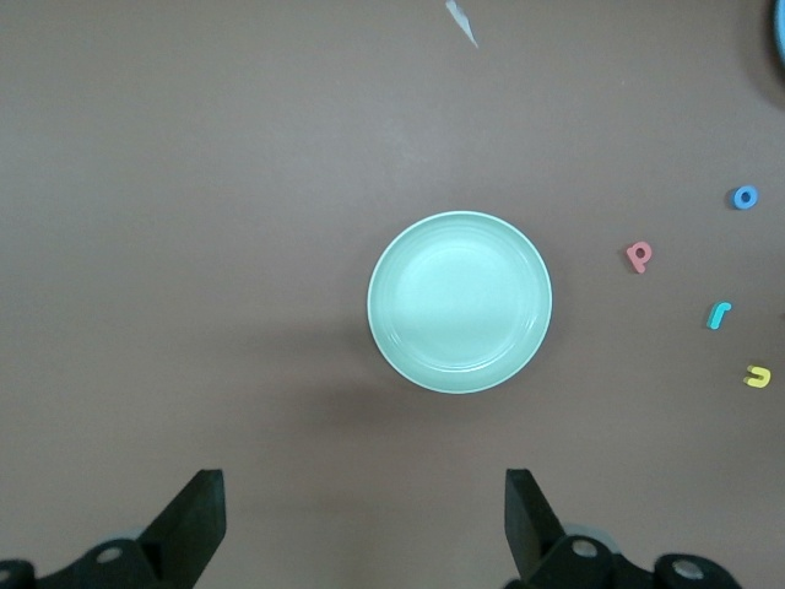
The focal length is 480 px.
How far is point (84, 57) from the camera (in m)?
0.488
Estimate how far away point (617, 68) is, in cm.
49.9
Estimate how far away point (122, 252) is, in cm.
51.8
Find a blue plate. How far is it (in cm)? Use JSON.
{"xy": [459, 291], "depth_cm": 52.4}
